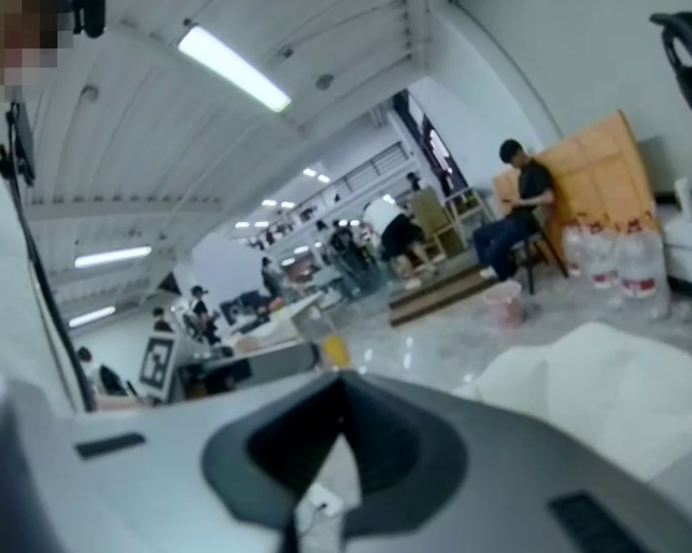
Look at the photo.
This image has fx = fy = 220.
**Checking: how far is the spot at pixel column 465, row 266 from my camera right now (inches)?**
101.4 in

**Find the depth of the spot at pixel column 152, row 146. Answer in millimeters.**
1691 mm

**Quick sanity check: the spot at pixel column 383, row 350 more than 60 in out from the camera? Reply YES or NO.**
YES

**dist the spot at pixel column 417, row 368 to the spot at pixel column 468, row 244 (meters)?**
2.295 m

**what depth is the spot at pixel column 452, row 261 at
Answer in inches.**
116.6 in

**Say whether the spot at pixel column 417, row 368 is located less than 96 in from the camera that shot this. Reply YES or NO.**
YES

